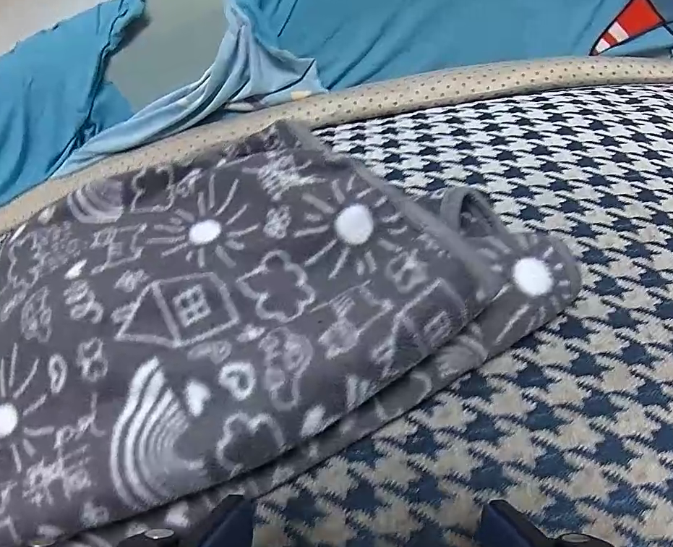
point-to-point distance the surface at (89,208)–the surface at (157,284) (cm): 9.5
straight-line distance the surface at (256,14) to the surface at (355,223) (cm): 29.5
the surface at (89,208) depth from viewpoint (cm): 29.0
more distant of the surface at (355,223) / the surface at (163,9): surface at (163,9)
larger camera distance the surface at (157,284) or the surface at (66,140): surface at (66,140)
